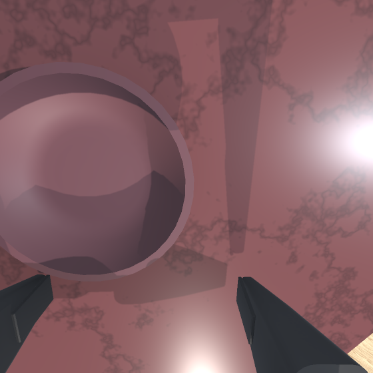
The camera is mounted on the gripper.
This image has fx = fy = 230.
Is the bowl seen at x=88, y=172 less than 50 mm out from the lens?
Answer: nope
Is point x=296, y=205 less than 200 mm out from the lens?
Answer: yep
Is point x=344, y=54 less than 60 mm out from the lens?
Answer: nope
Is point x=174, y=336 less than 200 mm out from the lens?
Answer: yep
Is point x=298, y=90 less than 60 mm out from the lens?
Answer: nope
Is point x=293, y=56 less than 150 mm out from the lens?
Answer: yep
